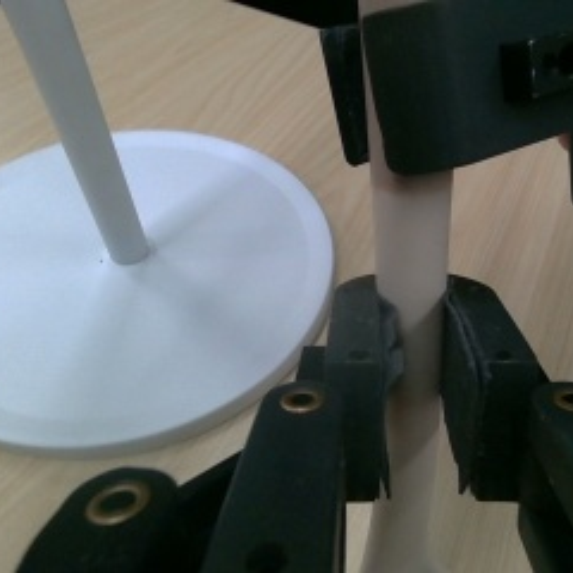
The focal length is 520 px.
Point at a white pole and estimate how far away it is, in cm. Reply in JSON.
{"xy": [120, 223], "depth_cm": 23.7}
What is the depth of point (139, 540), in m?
0.051
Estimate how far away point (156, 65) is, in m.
0.387
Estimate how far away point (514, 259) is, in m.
0.301
